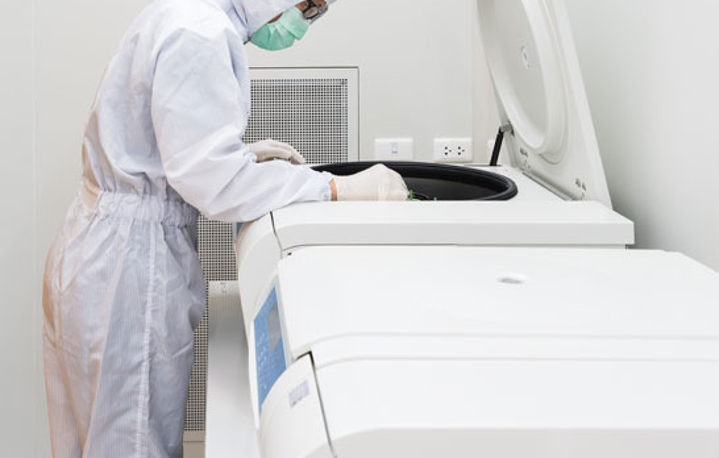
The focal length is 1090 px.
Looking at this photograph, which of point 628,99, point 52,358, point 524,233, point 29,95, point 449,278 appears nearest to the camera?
point 449,278

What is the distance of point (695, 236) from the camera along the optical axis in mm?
1654

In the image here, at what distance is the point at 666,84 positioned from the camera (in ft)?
5.79

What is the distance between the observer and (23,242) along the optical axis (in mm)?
3177

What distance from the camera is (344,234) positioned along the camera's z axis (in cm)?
160

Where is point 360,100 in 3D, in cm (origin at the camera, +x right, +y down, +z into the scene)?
(0, -38, 322)

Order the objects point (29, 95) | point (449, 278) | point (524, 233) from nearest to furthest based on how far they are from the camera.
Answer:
point (449, 278), point (524, 233), point (29, 95)

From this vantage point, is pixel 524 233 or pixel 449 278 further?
pixel 524 233

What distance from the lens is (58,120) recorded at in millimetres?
3136

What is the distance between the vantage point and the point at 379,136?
3.25 m

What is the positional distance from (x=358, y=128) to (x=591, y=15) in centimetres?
115

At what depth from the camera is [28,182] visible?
3.15 meters

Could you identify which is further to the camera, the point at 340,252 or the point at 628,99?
the point at 628,99

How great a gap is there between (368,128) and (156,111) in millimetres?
1285

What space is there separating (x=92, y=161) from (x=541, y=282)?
4.24 feet

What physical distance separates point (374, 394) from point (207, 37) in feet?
4.11

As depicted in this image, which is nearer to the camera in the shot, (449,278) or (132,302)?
(449,278)

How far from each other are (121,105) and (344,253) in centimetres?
97

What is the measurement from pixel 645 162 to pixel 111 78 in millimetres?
1076

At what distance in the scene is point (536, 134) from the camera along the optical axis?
7.15ft

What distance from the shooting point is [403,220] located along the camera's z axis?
162 cm

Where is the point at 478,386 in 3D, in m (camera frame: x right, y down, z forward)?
(0.10, 0.13, 0.93)

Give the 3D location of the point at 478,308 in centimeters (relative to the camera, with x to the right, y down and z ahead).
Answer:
(12, 8, 114)
